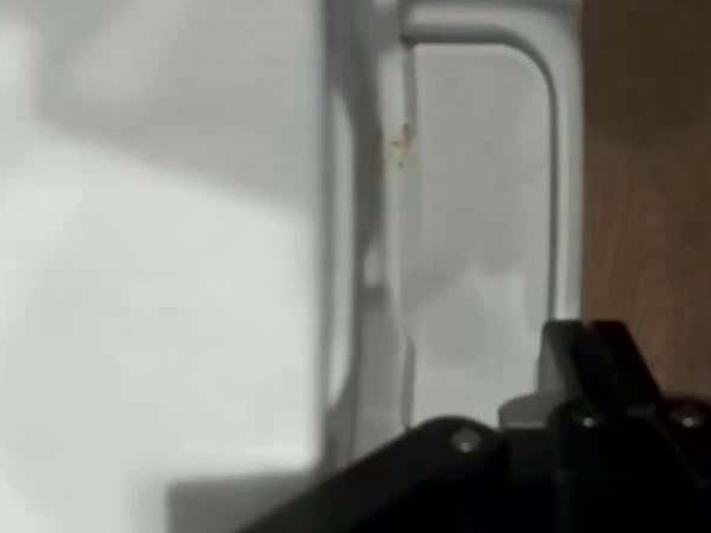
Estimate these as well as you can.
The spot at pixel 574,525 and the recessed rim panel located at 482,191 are 4.3 inches apart.
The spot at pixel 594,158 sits 30.5 inches from the camera.
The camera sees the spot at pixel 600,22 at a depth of 30.1 inches.
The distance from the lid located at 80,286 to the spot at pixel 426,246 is 2.8 inches.
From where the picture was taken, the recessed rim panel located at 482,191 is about 7.5 inches away.
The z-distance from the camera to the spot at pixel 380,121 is 7.4 inches.
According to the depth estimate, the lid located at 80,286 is 6.5 inches from the camera.
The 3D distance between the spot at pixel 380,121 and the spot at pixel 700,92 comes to 26.4 inches.
